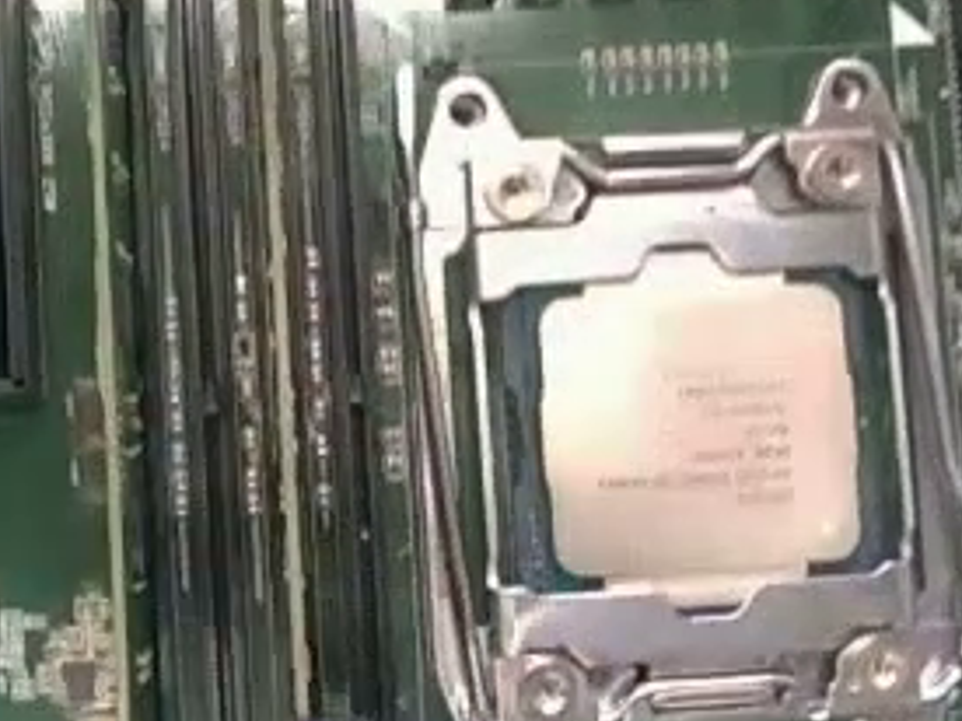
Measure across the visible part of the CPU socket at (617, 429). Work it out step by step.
Real span ≈ 7.6 cm
Endpoints: (415, 444), (952, 405)
Apparent span = √((952 − 415)² + (444 − 405)²) = 538 px
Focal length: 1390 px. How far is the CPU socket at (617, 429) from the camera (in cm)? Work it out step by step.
Depth = focal length × real span / apparent span = 1390 × 7.6 / 538 = 19.6 cm
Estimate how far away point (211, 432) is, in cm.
19.5
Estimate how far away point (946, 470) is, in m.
0.195
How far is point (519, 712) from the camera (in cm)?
19.2
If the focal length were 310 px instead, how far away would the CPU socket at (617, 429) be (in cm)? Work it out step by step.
Depth = focal length × real span / apparent span = 310 × 7.6 / 538 = 4.4 cm
